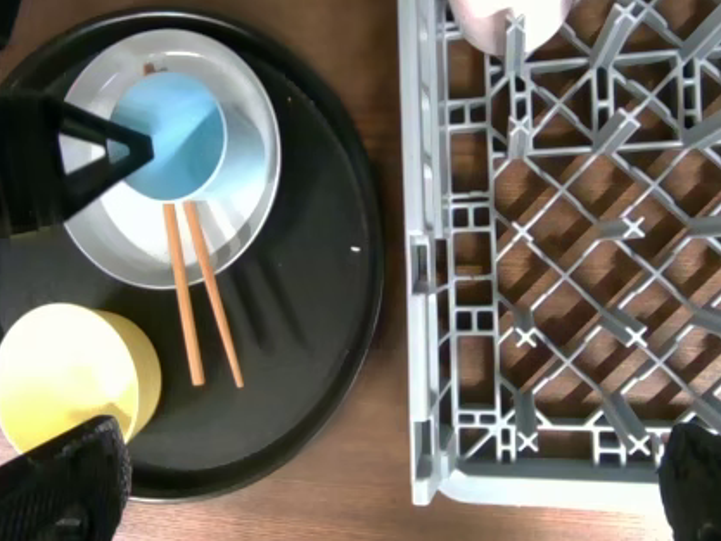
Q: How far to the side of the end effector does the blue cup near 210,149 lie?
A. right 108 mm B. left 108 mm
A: B
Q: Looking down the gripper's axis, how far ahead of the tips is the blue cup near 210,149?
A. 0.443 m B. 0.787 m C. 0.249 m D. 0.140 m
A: C
